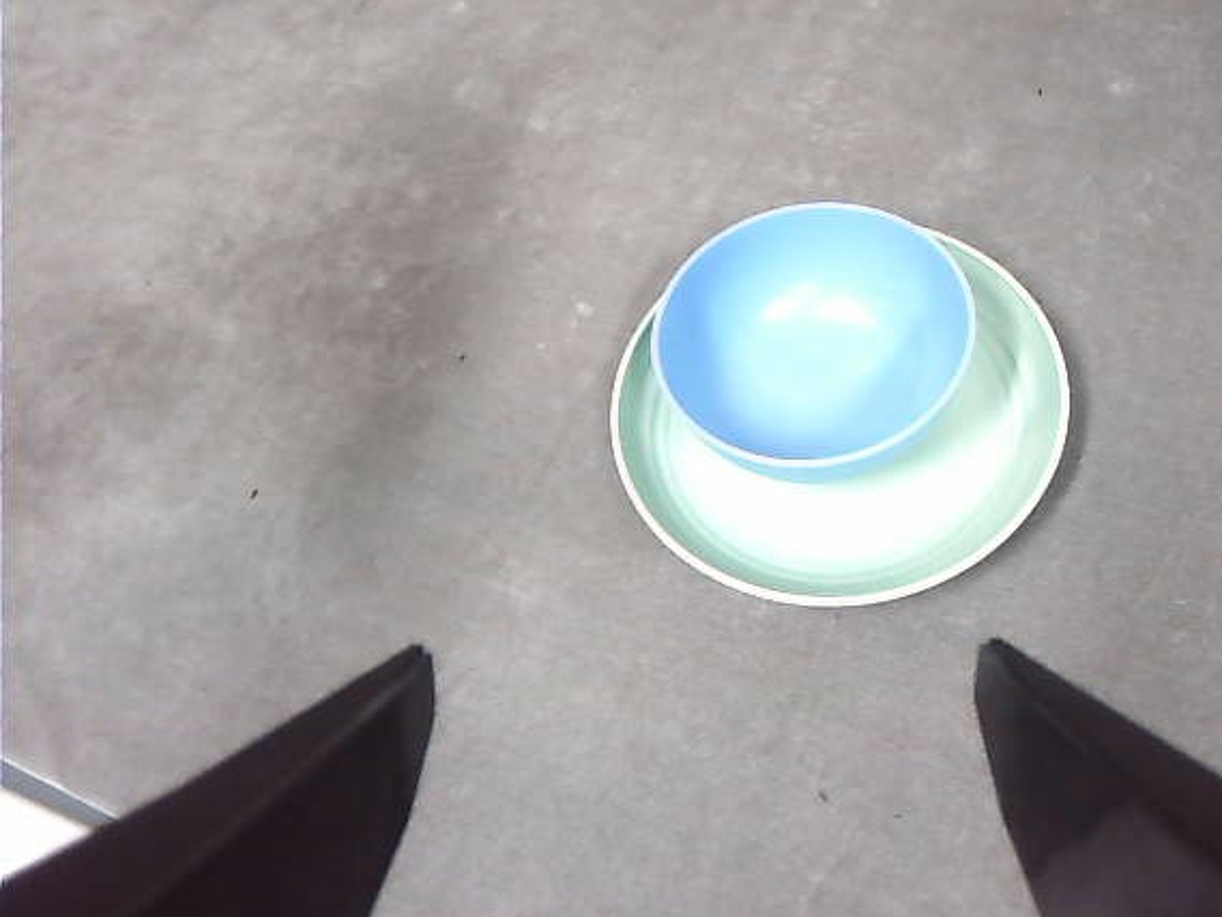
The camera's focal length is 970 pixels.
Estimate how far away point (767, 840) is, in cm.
36.8
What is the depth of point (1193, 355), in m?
0.435
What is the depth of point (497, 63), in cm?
61.6
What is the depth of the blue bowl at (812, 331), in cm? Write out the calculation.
True size ≈ 13.3 cm
Opposite edges: (709, 440), (920, 229)
Size in pixels = √((920 - 709)² + (440 - 229)²) = 298 px
Distance = focal length × true size / size in pixels = 970 × 13.3 / 298 = 43.3 cm
